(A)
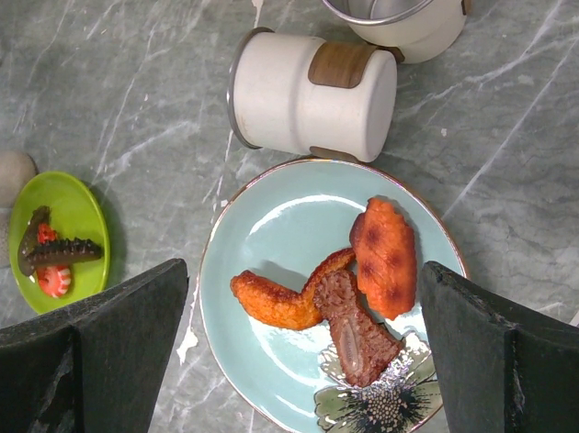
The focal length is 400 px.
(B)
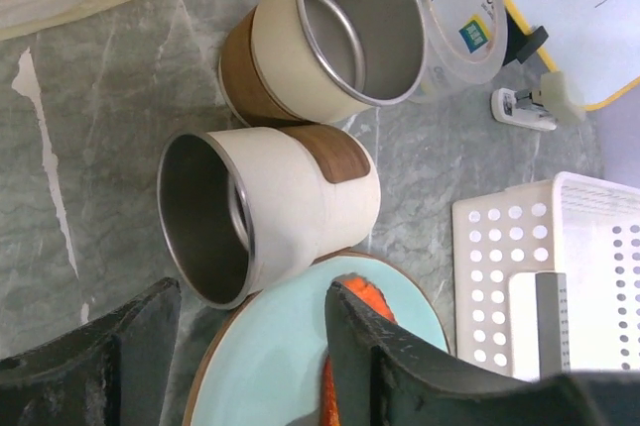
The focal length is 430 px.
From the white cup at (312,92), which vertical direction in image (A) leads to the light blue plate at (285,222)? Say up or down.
down
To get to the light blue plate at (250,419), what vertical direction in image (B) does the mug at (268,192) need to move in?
down
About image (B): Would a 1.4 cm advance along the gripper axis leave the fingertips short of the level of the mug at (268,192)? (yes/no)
yes
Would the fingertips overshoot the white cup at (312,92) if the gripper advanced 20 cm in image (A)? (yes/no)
yes
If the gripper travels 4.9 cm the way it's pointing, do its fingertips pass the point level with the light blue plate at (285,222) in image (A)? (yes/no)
no
